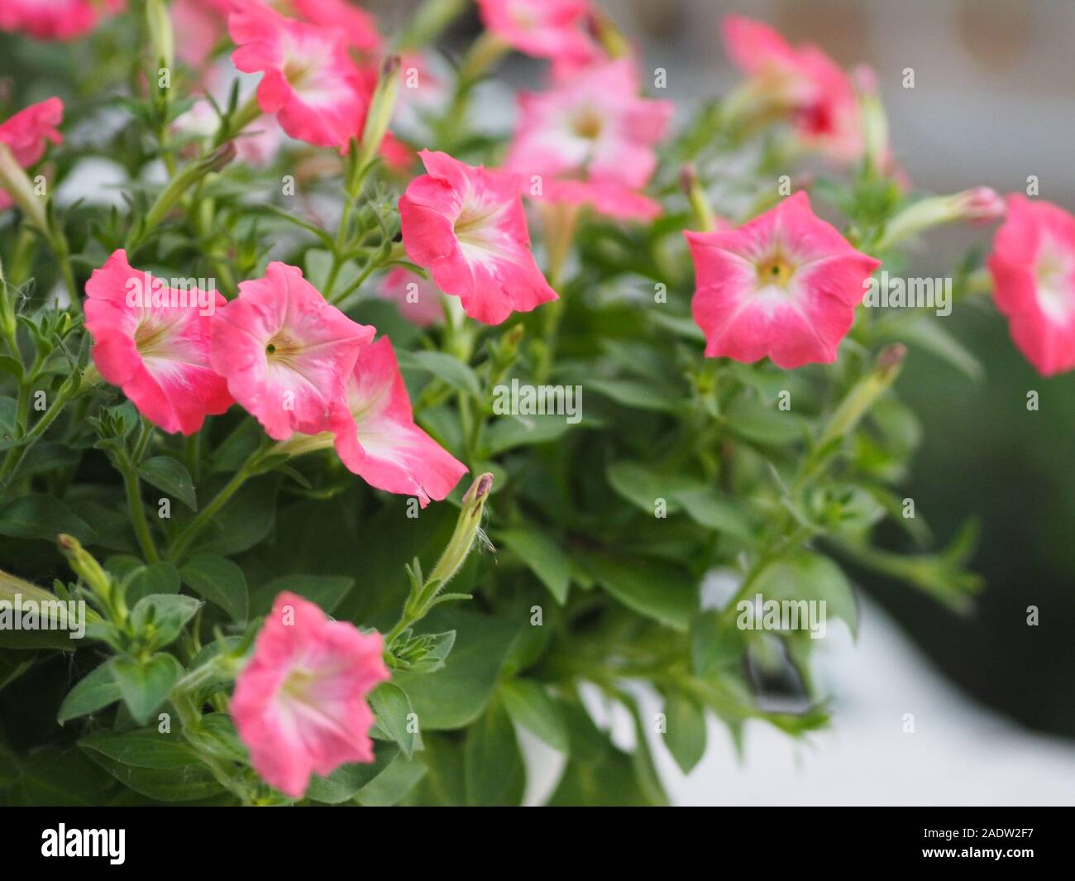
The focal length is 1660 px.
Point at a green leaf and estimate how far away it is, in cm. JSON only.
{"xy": [153, 763], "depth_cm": 56.9}
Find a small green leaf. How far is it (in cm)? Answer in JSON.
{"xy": [145, 682], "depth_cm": 50.8}
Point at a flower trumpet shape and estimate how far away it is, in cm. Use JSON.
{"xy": [307, 695], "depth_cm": 49.2}
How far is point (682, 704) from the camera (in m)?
0.719
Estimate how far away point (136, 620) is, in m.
0.521
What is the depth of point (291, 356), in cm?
53.9
